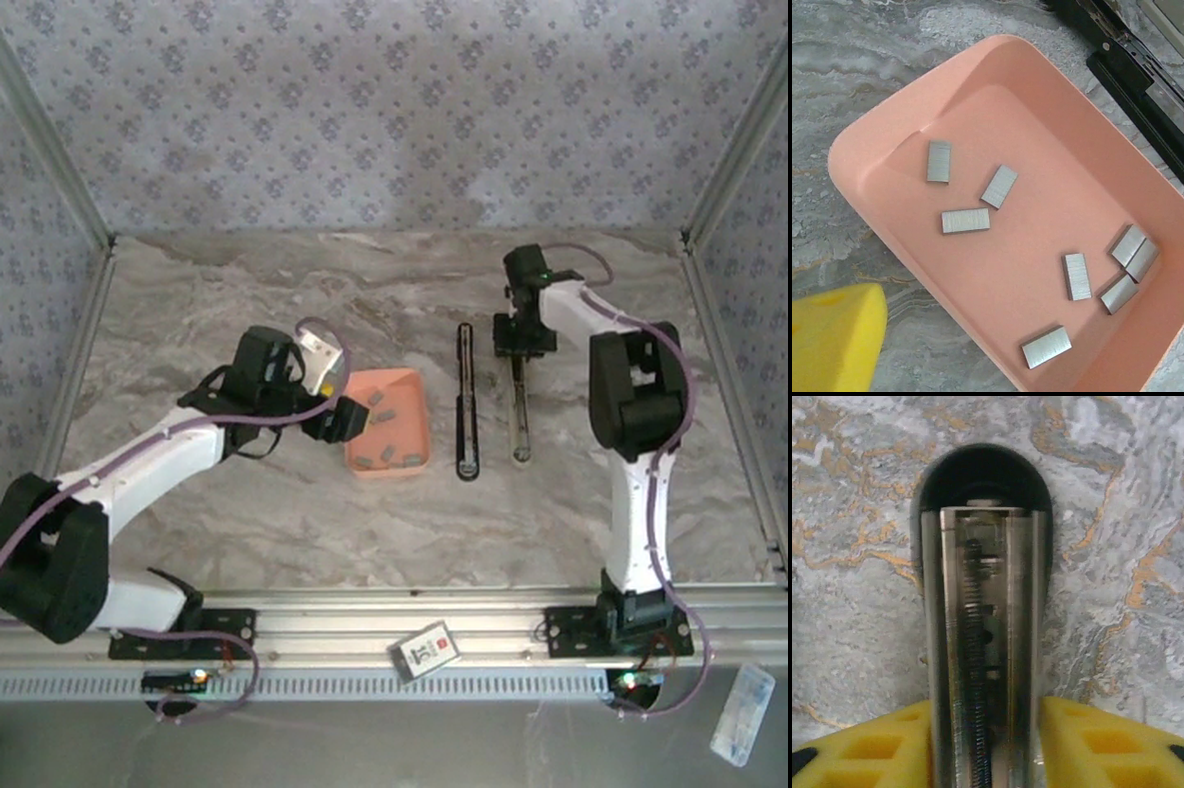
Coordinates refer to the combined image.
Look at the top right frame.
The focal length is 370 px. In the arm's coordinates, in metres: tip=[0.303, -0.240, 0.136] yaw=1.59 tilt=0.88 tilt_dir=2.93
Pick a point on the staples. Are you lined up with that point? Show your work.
Staples: pixel (965, 219)
Where the gripper would land if lowered vertically: (977, 313)
Error right in the image ≈ -0.010 m
Error up in the image ≈ 0.048 m
Image right, in the arm's axes = (cos(yaw), sin(yaw)) = (cos(1.59), sin(1.59)) = (-0.019, 1.000)
Image up, in the arm's axes = (-sin(yaw), cos(yaw)) = (-1.000, -0.019)
Move = error right · image right + error up · image up = -0.010 · (-0.019, 1.000) + 0.048 · (-1.000, -0.019) = (-0.048, -0.011) m
Target = tip + move = (0.303, -0.240) + (-0.048, -0.011) = (0.255, -0.251) m
Distance to move = √((-0.048)² + (-0.011)²) = 0.049 m
Lined up (within 0.02 m)? 0.049 ≥ 0.02, so no
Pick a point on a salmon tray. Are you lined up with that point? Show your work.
Salmon tray: pixel (874, 155)
Where the gripper would land if lowered vertically: (977, 313)
Error right in the image ≈ -0.063 m
Error up in the image ≈ 0.081 m
Image right, in the arm's axes = (cos(yaw), sin(yaw)) = (cos(1.59), sin(1.59)) = (-0.019, 1.000)
Image up, in the arm's axes = (-sin(yaw), cos(yaw)) = (-1.000, -0.019)
Move = error right · image right + error up · image up = -0.063 · (-0.019, 1.000) + 0.081 · (-1.000, -0.019) = (-0.080, -0.065) m
Target = tip + move = (0.303, -0.240) + (-0.080, -0.065) = (0.223, -0.305) m
Distance to move = √((-0.080)² + (-0.065)²) = 0.103 m
Lined up (within 0.02 m)? 0.103 ≥ 0.02, so no
